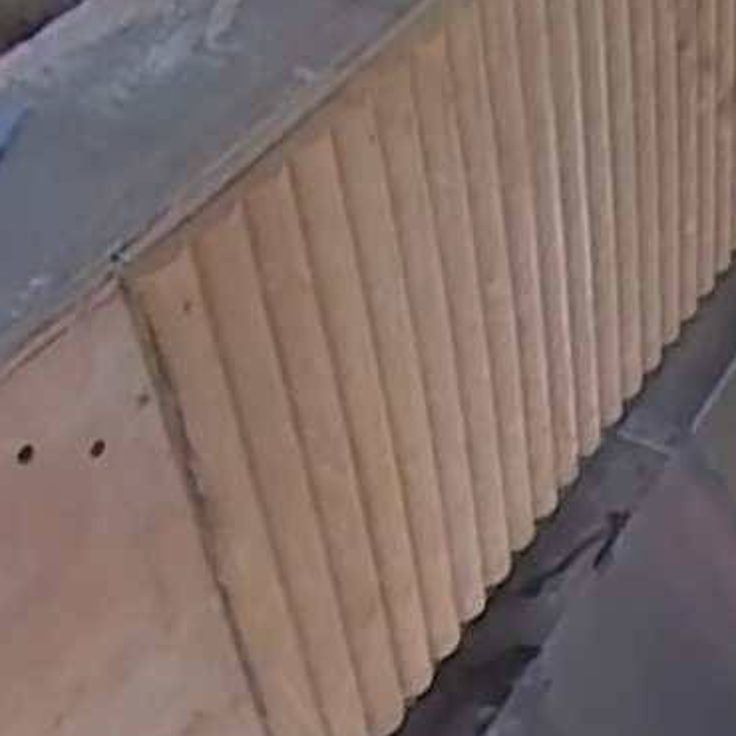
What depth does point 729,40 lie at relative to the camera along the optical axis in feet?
3.135

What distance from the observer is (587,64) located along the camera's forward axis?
76.6 cm

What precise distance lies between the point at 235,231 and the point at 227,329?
1.70 inches

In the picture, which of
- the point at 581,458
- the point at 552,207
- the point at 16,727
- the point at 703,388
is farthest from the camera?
the point at 703,388

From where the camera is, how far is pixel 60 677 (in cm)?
59.7

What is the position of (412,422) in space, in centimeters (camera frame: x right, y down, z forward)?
(2.3, 2.8, 74.8)

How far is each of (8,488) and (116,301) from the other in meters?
0.077

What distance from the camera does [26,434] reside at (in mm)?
535

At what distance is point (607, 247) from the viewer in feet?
2.923

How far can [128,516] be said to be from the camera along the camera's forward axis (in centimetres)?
60.4

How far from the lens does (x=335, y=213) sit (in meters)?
0.628

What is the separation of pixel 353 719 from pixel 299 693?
57 mm

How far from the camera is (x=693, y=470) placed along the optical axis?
0.951 meters

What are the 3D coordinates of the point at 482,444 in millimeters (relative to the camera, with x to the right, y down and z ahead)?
(64, 42, 812)

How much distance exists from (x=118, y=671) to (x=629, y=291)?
1.477ft

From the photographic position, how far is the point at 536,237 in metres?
0.788

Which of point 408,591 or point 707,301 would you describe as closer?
point 408,591

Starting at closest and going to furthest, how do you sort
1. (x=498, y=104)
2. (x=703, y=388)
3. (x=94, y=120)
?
(x=94, y=120) → (x=498, y=104) → (x=703, y=388)

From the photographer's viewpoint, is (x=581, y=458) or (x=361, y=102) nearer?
(x=361, y=102)

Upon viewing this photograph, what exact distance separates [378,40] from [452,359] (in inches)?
7.55

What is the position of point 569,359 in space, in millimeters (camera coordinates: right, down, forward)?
(123, -6, 888)

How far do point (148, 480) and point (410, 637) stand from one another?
258 mm
